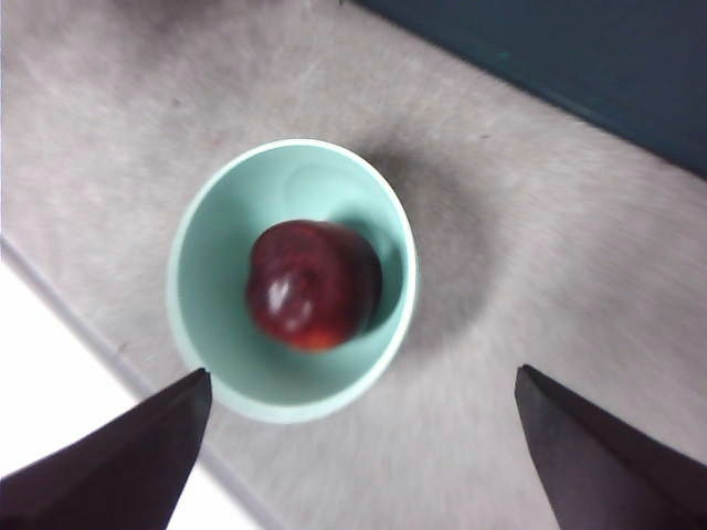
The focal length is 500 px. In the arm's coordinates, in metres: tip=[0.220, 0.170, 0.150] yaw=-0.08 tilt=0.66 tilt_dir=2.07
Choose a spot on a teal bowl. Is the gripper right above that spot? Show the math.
Teal bowl: at (281, 181)
Where the gripper would land: (465, 367)
Offset right in the picture ~ -0.086 m
Offset up in the picture ~ 0.092 m
Picture right, in the arm's axes = (cos(yaw), sin(yaw)) = (cos(-0.08), sin(-0.08)) = (0.997, -0.080)
Picture up, in the arm's axes = (-sin(yaw), cos(yaw)) = (0.080, 0.997)
Move = offset right * picture right + offset up * picture up = -0.086 * (0.997, -0.080) + 0.092 * (0.080, 0.997) = (-0.078, 0.099) m
Goal = tip + move = (0.220, 0.170) + (-0.078, 0.099) = (0.142, 0.269) m
Distance to move = sqrt((-0.078)**2 + 0.099**2) = 0.126 m
Lined up (within 0.02 m)? 0.126 >= 0.02, so no
